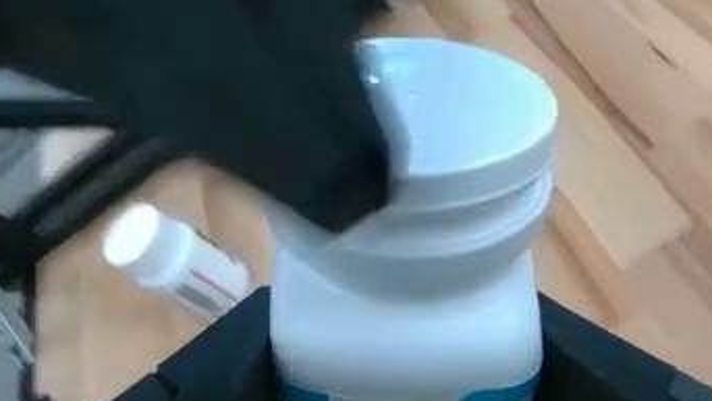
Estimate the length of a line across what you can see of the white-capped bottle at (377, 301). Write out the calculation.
True size ≈ 3.4 cm
Edges: (271, 295), (540, 311)
Apparent size = √((540 − 271)² + (311 − 295)²) = 269 px
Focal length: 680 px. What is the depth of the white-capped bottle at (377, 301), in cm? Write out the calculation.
Distance = focal length × true size / apparent size = 680 × 3.4 / 269 = 8.6 cm
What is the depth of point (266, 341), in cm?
8.5
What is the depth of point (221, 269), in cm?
47.2
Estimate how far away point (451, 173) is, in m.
0.072
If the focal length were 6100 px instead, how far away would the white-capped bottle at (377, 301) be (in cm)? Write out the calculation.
Distance = focal length × true size / apparent size = 6100 × 3.4 / 269 = 77.1 cm
